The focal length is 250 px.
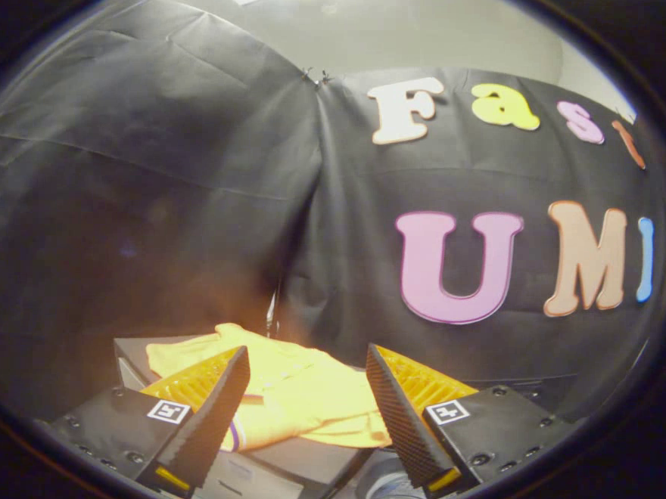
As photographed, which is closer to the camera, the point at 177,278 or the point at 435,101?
the point at 177,278

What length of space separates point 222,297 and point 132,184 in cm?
34.5

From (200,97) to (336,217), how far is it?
0.513 metres

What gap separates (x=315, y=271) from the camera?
2.181ft

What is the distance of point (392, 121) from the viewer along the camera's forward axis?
25.98 inches

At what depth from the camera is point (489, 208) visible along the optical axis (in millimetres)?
485

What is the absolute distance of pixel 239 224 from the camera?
0.543 metres

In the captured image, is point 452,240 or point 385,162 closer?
point 452,240

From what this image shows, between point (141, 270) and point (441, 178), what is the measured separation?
70.7 cm

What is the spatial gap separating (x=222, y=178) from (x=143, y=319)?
387 millimetres

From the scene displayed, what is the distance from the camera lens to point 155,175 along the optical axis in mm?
369

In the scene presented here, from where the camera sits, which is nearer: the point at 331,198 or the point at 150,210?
the point at 150,210

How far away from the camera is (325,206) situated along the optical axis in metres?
0.694

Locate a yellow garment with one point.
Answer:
[297,393]

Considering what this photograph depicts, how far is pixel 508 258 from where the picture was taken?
44.7 centimetres

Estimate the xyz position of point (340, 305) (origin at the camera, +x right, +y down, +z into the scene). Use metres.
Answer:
(0.021, 0.171, 0.650)

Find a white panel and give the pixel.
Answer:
(250,487)

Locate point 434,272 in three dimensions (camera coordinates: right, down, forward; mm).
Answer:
(242, 62, 553)

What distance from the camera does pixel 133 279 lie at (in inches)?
13.62
